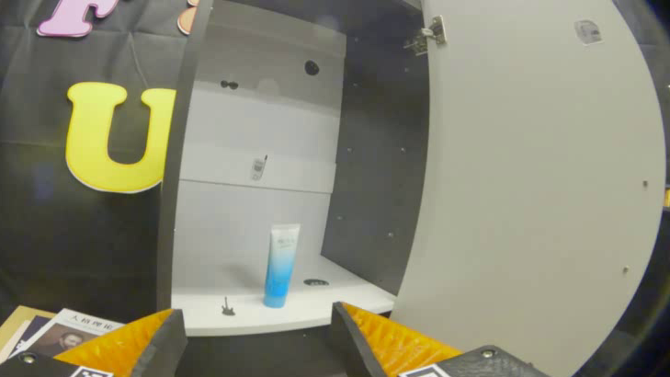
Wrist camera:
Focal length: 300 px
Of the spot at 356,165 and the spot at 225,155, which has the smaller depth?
spot at 225,155
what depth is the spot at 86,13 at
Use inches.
14.9
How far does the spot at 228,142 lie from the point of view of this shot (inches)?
16.2
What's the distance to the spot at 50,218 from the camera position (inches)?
15.0
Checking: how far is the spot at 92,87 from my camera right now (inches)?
16.2
